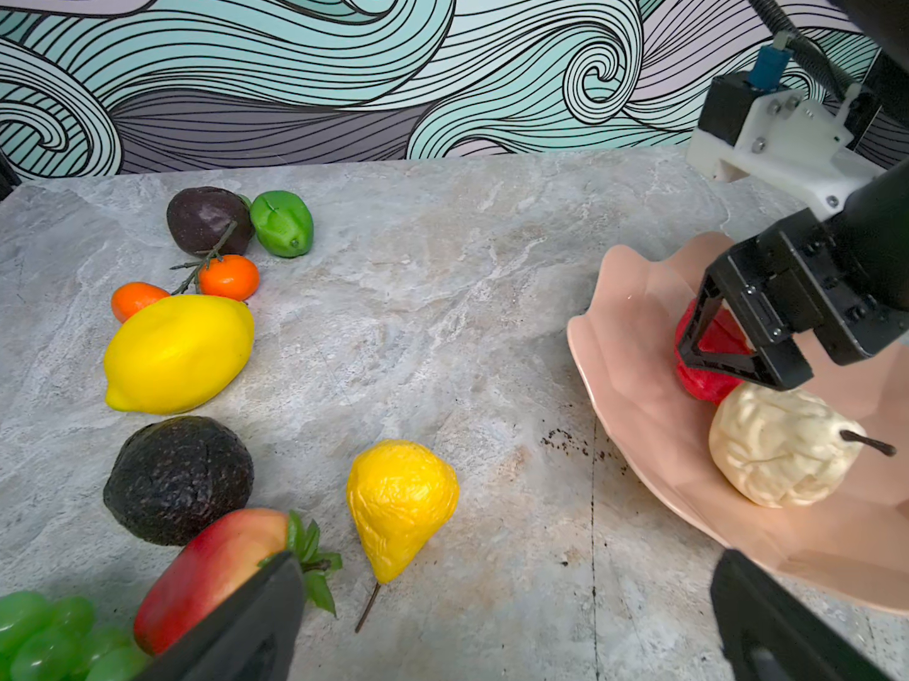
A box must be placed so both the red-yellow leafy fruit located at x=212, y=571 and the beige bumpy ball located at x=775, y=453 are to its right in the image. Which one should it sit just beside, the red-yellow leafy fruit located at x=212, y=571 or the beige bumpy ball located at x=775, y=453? the red-yellow leafy fruit
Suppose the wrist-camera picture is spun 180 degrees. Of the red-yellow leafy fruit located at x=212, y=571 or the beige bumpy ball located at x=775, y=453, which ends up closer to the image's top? the red-yellow leafy fruit
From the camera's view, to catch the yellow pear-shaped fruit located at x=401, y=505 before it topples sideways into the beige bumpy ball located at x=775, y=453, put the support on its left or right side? right
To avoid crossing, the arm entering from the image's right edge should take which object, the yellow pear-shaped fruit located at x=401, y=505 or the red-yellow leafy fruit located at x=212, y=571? the yellow pear-shaped fruit
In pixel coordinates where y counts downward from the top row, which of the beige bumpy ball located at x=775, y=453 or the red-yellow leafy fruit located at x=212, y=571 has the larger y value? the red-yellow leafy fruit
